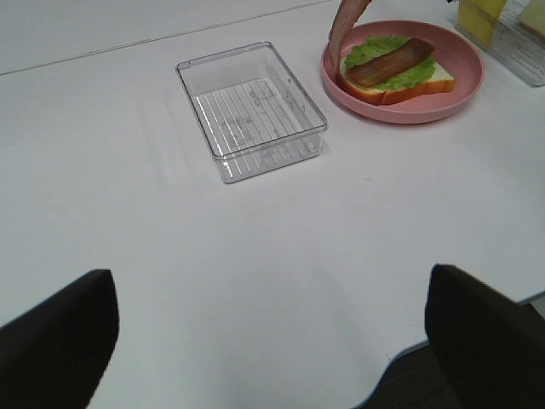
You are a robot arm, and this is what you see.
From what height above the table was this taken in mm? 357
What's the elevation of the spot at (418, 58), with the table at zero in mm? 33
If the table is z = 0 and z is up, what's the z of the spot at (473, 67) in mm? 24
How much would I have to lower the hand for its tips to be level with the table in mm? 245
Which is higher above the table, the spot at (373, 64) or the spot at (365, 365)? spot at (373, 64)
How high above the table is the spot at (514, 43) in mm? 37
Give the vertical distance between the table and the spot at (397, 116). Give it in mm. 19
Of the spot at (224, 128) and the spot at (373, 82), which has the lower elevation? spot at (224, 128)
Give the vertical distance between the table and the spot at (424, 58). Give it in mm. 32
